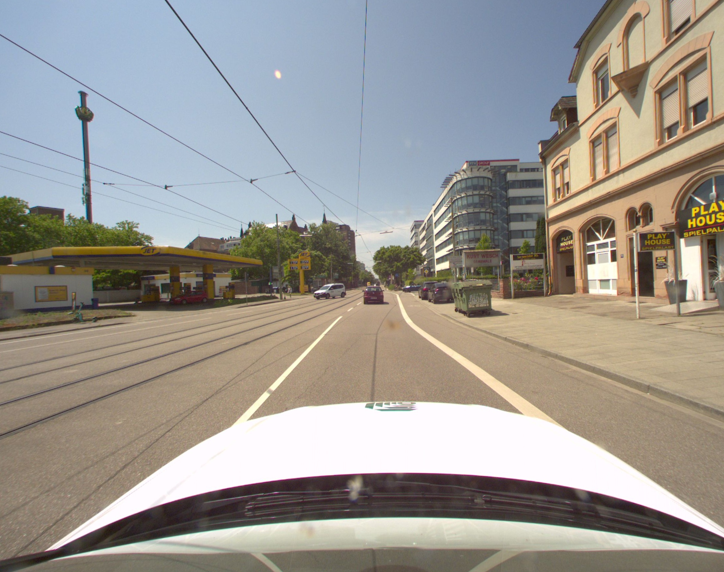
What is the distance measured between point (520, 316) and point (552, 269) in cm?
1038

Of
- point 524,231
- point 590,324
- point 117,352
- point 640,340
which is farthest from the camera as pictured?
point 524,231

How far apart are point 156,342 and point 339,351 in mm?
6921

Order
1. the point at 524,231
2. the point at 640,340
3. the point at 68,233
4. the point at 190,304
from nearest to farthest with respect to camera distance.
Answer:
the point at 640,340 < the point at 190,304 < the point at 524,231 < the point at 68,233

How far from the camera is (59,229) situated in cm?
5874

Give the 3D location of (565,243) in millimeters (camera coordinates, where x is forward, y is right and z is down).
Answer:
(18047, 12508, -2550)

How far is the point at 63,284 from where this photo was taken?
27462 mm

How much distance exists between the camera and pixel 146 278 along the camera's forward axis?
60219 millimetres

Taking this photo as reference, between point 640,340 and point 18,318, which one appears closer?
point 640,340

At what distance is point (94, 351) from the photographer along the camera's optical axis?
9.56 meters

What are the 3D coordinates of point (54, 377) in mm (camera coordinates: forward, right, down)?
(6580, -5925, 1766)

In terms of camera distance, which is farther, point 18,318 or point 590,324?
point 18,318

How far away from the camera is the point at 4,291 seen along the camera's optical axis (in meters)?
24.7

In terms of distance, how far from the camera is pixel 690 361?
4621 mm

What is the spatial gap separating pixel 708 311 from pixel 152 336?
18304 mm

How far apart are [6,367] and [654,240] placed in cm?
1719

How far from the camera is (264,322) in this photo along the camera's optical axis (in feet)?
49.6

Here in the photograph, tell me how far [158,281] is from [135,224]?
818 inches

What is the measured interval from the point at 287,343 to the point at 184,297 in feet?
109

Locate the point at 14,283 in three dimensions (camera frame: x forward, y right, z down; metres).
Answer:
(25.12, -25.41, -0.15)

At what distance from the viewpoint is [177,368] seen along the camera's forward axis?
6.76 meters

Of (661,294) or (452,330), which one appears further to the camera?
(661,294)

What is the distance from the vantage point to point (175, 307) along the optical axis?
110 feet
